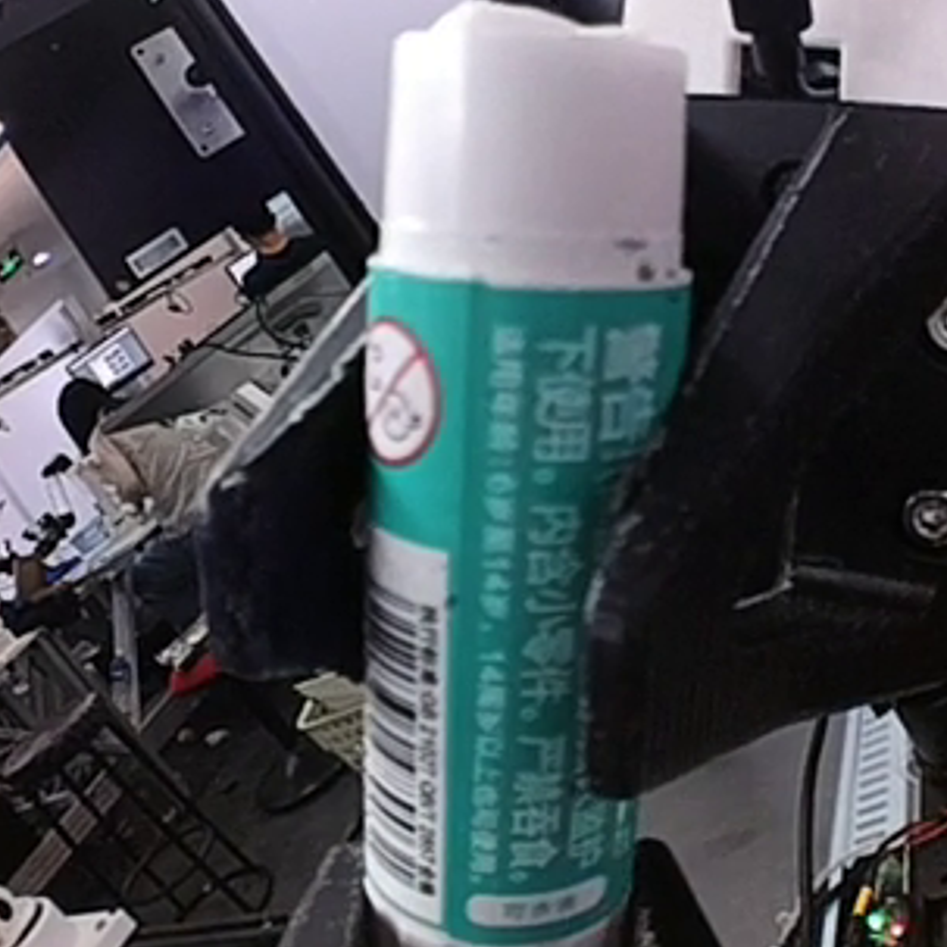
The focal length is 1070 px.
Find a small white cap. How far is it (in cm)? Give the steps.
Position in the image: (539, 129)
Endpoints: (529, 281), (543, 12)
Size in pixels = sqrt((543 - 529)**2 + (281 - 12)**2) = 269 px
True size ~ 1.8 cm
Depth = focal length * true size / size in pixels = 1070 * 1.8 / 269 = 7.2 cm
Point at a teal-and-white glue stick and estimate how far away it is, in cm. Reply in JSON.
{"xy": [526, 276], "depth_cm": 6.9}
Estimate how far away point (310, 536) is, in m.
0.079
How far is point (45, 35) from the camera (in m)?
0.783
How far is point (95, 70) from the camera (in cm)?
80.2
